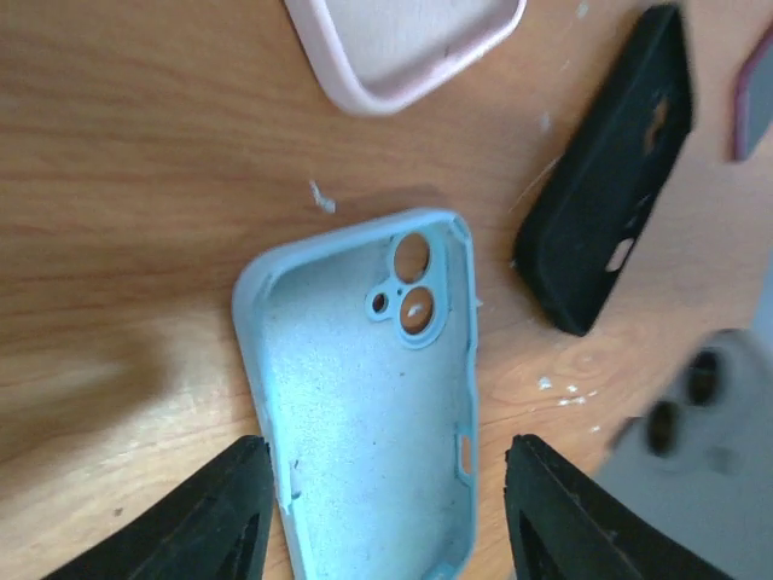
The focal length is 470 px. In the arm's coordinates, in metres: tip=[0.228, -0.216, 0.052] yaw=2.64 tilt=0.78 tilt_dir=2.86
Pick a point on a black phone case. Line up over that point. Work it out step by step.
Black phone case: at (594, 206)
Going straight down, the gripper lands at: (281, 394)
Offset right in the image ≈ 0.163 m
Offset up in the image ≈ 0.038 m
Image right, in the arm's axes = (cos(yaw), sin(yaw)) = (cos(2.64), sin(2.64)) = (-0.877, 0.481)
Image up, in the arm's axes = (-sin(yaw), cos(yaw)) = (-0.481, -0.877)
Move = offset right · image right + offset up · image up = 0.163 · (-0.877, 0.481) + 0.038 · (-0.481, -0.877) = (-0.161, 0.045) m
Goal = tip + move = (0.228, -0.216) + (-0.161, 0.045) = (0.067, -0.171) m
Distance to move = √((-0.161)² + 0.045²) = 0.167 m
Lined up to begin with (within 0.02 m)? 0.167 ≥ 0.02, so no
